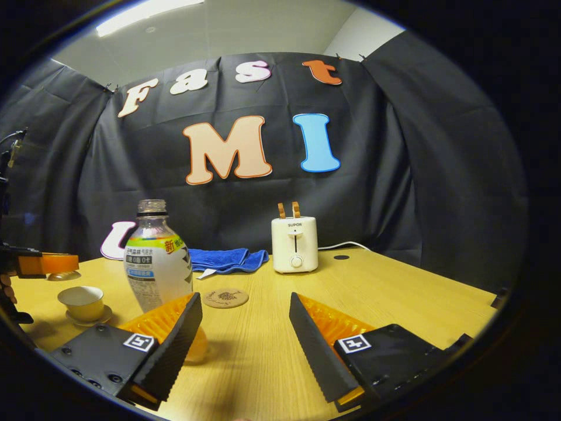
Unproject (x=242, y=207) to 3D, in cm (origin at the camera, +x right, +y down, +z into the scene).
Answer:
(-15.5, -1.2, 75.2)

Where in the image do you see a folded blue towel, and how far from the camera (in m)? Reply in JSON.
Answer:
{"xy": [227, 259], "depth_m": 0.594}

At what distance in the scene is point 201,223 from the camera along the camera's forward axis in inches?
29.54

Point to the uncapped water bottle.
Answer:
[158, 263]

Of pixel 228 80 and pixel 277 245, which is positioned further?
pixel 228 80

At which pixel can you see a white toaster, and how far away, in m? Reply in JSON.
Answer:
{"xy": [294, 244], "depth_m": 0.486}

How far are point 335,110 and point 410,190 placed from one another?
0.511m

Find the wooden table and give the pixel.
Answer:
[401,298]

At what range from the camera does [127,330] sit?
0.058 m

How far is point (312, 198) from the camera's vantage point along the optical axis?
2.420 ft

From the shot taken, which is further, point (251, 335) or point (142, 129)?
point (142, 129)

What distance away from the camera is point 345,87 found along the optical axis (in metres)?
0.708

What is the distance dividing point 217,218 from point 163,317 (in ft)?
2.289

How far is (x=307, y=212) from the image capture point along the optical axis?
2.424 ft

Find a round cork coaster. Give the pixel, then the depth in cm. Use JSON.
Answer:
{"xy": [225, 298], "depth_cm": 34.3}

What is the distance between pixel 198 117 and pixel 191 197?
44.9cm

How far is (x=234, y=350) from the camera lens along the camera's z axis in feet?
0.576

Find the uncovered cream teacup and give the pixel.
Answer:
(81, 302)

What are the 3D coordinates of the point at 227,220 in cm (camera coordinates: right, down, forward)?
(-22.2, 4.9, 75.9)

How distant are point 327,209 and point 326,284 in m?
0.389

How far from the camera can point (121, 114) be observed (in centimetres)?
74.6

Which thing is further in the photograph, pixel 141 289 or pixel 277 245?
pixel 277 245

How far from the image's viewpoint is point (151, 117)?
2.423ft
